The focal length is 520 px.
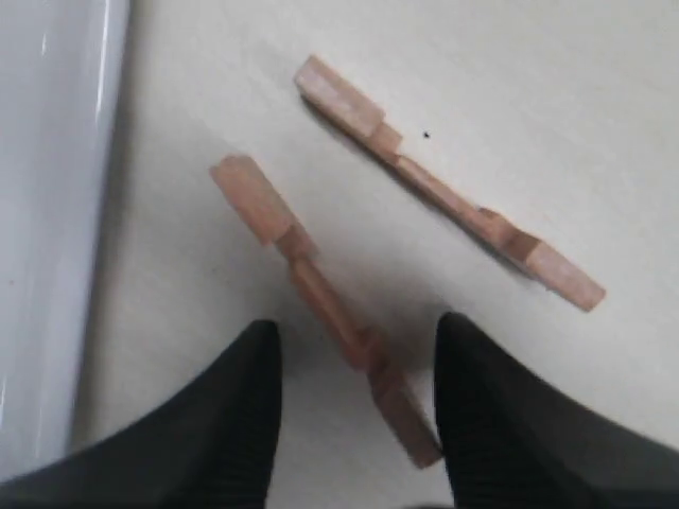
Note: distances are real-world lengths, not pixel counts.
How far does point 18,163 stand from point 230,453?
88mm

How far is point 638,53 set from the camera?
0.129m

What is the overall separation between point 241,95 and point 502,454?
92mm

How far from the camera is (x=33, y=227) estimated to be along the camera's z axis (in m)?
0.121

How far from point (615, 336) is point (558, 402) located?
7.0 centimetres

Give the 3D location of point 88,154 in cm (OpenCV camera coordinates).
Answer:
(-5.6, -1.8, 11.9)

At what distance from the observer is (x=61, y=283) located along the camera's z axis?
122mm

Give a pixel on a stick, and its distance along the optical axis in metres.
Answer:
[319,278], 0.125 metres

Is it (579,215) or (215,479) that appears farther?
(579,215)

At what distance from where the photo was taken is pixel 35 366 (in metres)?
0.124

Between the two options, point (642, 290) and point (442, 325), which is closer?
point (442, 325)

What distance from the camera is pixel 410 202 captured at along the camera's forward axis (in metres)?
0.128

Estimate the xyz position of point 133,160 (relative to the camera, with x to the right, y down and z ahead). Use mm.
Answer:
(-47, -17, 120)

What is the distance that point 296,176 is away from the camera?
0.410 ft

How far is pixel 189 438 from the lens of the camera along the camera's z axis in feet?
0.225

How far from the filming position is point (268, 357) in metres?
0.100

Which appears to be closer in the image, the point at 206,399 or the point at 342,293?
the point at 206,399

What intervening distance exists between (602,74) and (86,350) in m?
0.140
